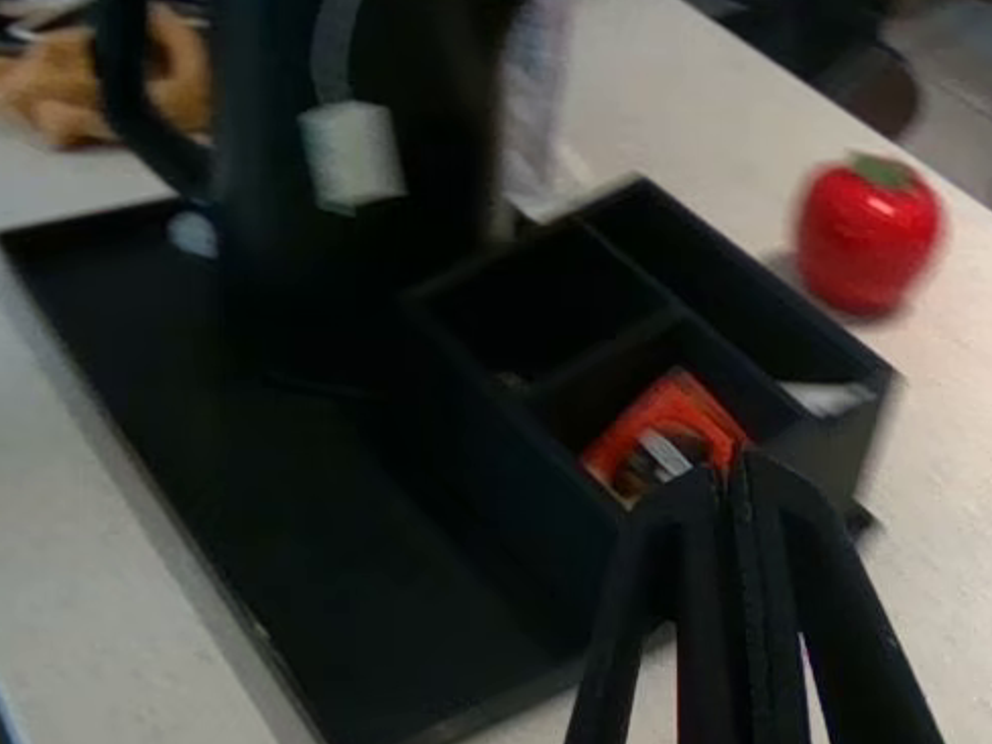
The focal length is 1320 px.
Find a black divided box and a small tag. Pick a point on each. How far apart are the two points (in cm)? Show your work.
Black divided box: at (395, 517), depth ≈ 51.4 cm
Small tag: at (348, 141), depth ≈ 49.6 cm
Gap across the image ≈ 14.2 cm
Depth gap = 51.4 − 49.6 = 1.8 cm
Straight-line distance = √(gap across the image² + depth gap²) = √(14.2² + 1.8²) = 14.3 cm
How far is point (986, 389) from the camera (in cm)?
62.3
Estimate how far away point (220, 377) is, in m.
0.574
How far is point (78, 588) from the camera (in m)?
0.481
